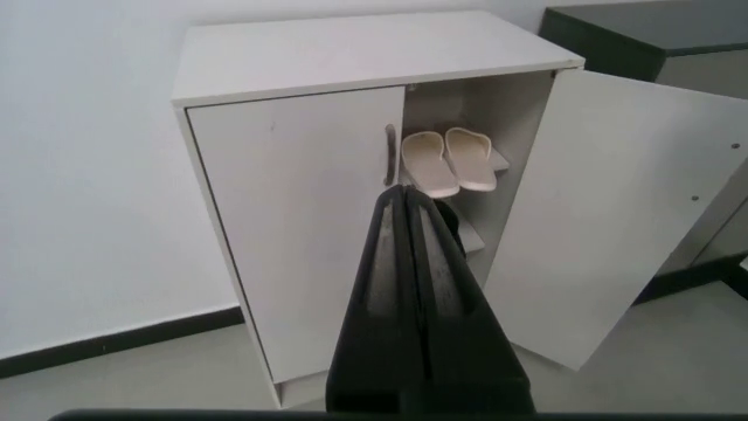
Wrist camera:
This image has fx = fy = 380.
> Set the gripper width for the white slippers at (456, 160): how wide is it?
134 millimetres
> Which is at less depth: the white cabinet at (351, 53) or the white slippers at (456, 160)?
the white cabinet
